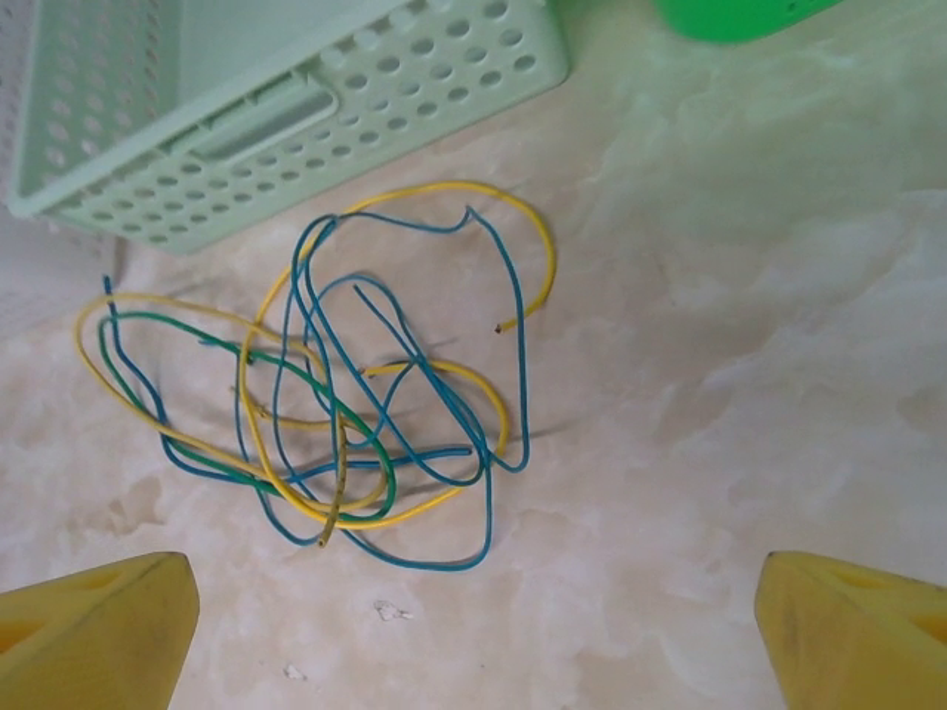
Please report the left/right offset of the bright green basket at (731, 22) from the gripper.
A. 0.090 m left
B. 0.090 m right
B

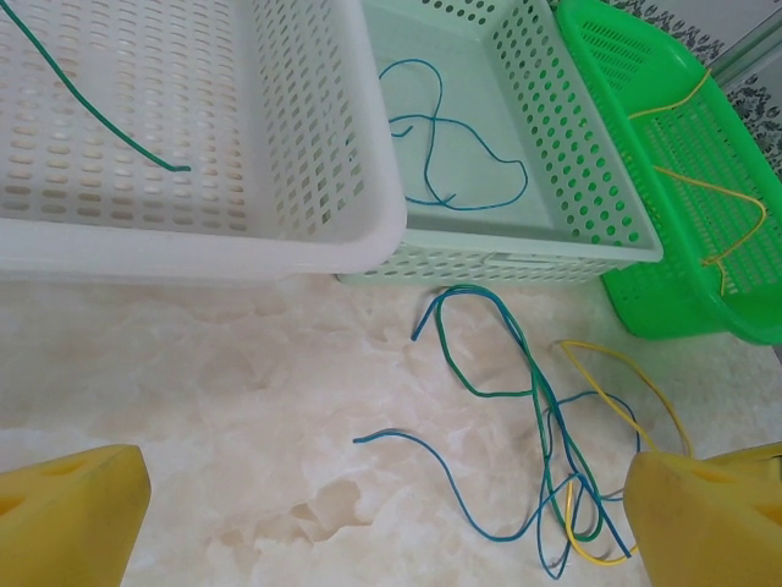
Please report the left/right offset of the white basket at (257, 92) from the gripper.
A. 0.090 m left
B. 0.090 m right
A

